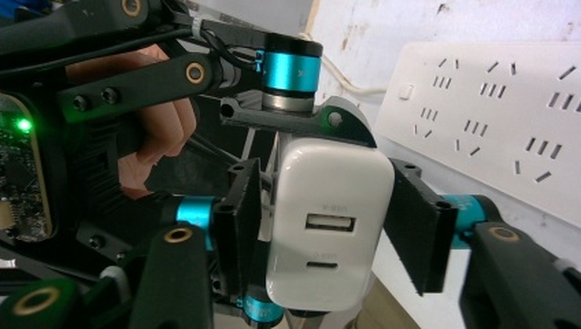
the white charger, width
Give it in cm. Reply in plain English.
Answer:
Somewhere near 2.4 centimetres.
